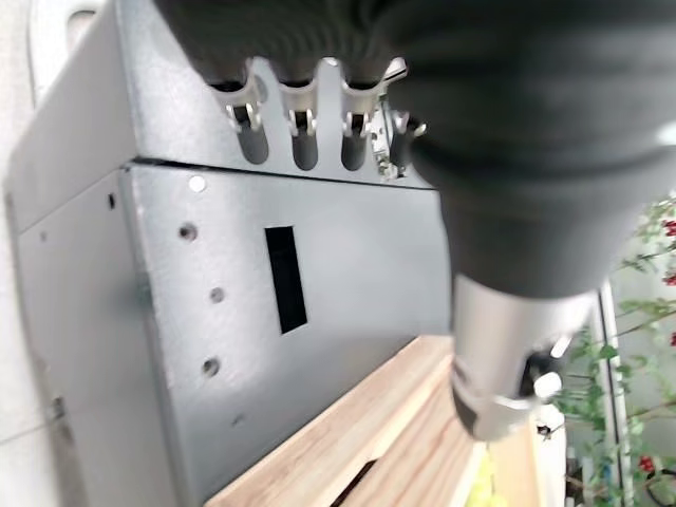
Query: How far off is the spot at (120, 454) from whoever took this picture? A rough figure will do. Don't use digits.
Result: Two hundred forty-eight millimetres
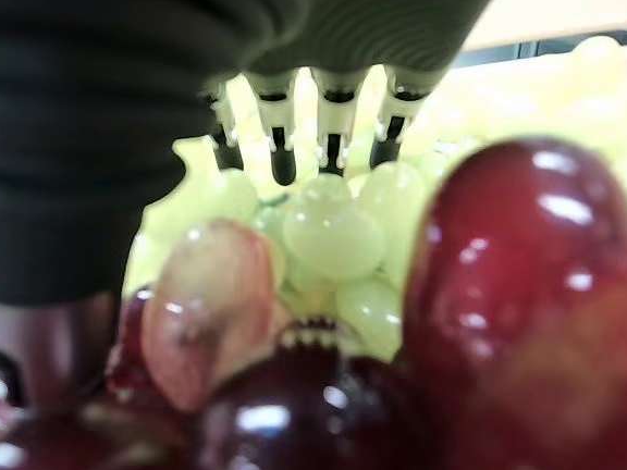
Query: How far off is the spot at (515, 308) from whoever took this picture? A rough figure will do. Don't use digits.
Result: Eighty-eight millimetres
